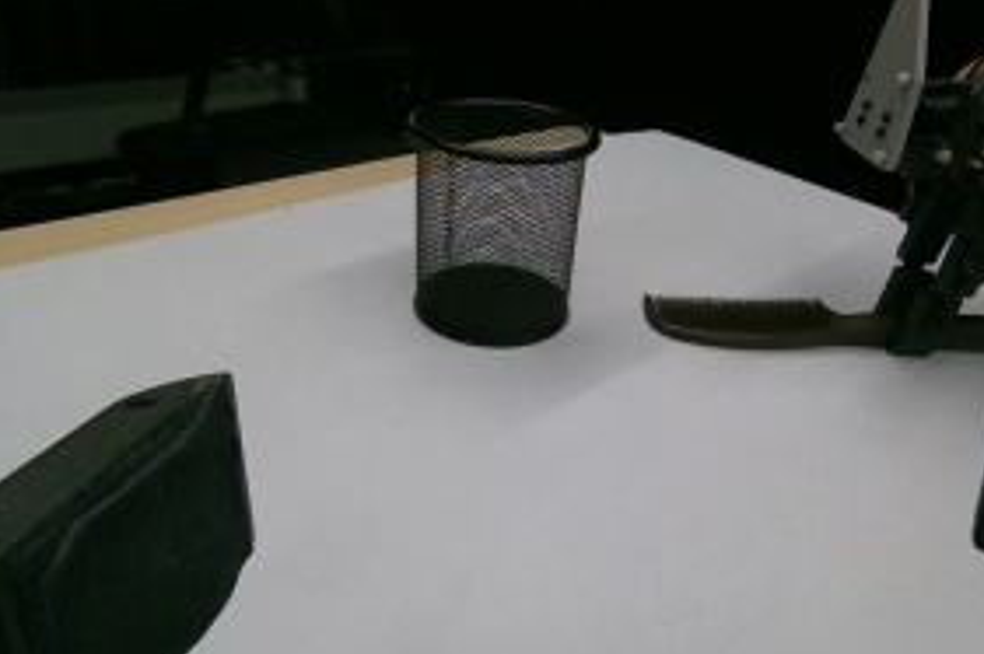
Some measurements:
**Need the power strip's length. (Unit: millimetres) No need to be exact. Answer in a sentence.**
I can't tell, because I don't see any power strip.

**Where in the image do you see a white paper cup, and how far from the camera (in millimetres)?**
I don't see the white paper cup anywhere in the frame.

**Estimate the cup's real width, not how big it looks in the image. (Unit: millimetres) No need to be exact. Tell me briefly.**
Approximately 74 mm.

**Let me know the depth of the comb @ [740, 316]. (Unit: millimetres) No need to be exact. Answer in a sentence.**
It's about 410 mm away.

